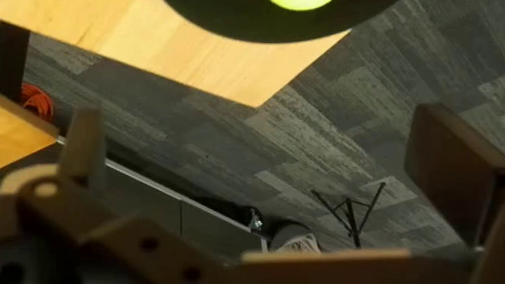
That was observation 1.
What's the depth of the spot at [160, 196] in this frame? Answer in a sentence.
It's about 7 feet away.
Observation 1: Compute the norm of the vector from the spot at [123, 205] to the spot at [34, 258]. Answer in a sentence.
They're about 7 feet apart.
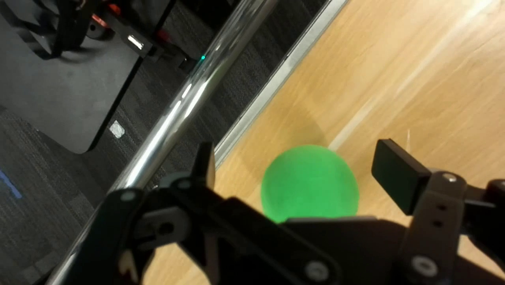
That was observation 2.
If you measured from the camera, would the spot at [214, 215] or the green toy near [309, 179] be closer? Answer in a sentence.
It's the spot at [214, 215].
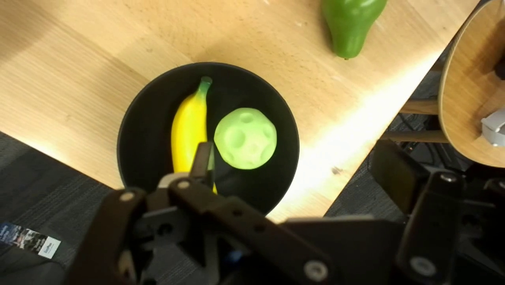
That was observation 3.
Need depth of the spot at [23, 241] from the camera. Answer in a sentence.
I'd say 4 feet.
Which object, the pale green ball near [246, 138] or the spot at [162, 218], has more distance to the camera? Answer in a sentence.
The pale green ball near [246, 138] is further.
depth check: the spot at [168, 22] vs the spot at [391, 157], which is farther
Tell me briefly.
The spot at [168, 22].
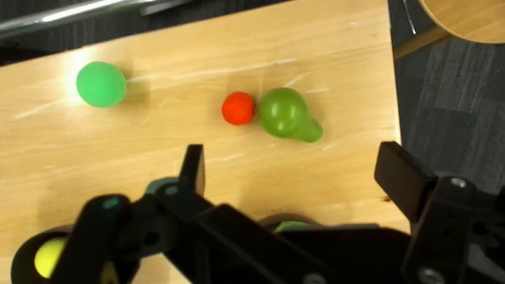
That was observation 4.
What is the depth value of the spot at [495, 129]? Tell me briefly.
Maybe 4 feet.
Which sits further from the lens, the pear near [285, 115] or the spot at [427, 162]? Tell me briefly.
the spot at [427, 162]
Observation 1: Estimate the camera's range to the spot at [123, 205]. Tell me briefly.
Depth: 7 feet.
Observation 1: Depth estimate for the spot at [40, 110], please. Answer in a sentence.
I'd say 6 feet.
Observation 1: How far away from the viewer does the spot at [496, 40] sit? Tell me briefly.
6 feet from the camera.
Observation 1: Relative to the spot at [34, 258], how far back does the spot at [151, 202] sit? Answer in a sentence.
It's 7 feet deeper.
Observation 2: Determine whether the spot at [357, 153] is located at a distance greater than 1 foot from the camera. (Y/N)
N
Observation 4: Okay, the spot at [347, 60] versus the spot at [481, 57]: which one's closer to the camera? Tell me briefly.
The spot at [347, 60], it seems.
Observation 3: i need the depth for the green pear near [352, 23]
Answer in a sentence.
That's 1 foot.
